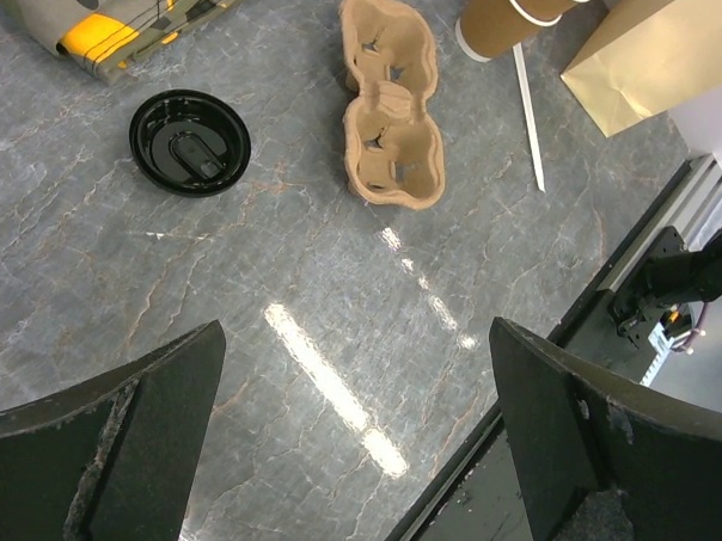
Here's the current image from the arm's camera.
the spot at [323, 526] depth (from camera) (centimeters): 37.8
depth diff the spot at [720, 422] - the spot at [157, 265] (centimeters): -28.5
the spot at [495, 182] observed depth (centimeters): 53.3
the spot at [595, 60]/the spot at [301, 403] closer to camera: spot at [301, 403]
